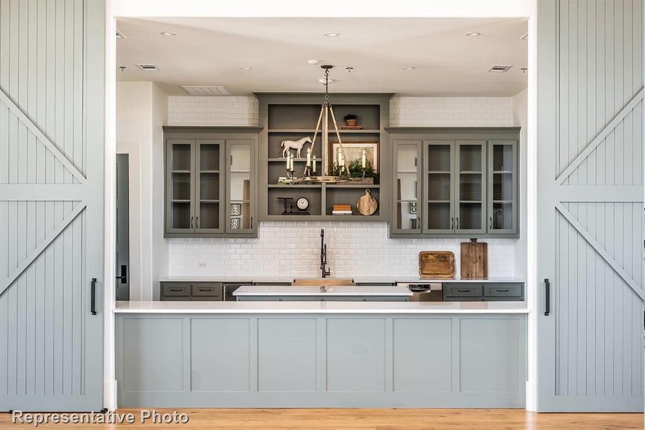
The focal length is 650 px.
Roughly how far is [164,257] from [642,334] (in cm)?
498

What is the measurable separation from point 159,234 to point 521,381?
4.20 m

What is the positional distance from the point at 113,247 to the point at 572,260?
3245 mm

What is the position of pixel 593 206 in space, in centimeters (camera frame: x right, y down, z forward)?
(190, -6, 455)

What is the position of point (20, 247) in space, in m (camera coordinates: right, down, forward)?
(-2.10, 0.23, 4.50)

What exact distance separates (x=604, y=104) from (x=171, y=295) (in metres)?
4.73

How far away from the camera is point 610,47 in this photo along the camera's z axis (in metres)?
4.57

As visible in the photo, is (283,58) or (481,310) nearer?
(481,310)

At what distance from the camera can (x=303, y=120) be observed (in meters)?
7.52

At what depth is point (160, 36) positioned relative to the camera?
16.7 ft

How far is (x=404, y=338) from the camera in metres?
4.68

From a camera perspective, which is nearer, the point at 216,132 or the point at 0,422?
the point at 0,422

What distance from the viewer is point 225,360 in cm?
466

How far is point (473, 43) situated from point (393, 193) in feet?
7.77

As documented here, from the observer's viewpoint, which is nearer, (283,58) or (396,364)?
(396,364)

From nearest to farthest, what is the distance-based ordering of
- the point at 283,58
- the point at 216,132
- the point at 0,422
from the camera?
the point at 0,422 < the point at 283,58 < the point at 216,132

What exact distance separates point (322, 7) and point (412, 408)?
2.93 m

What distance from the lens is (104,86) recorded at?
4.53 metres

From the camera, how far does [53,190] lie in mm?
4496

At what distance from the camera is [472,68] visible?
6.12 m

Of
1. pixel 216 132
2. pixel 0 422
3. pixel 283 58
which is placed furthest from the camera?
pixel 216 132

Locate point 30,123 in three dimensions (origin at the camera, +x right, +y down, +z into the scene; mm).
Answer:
(-2026, -636, 4492)

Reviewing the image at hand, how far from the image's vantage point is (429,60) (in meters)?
5.82
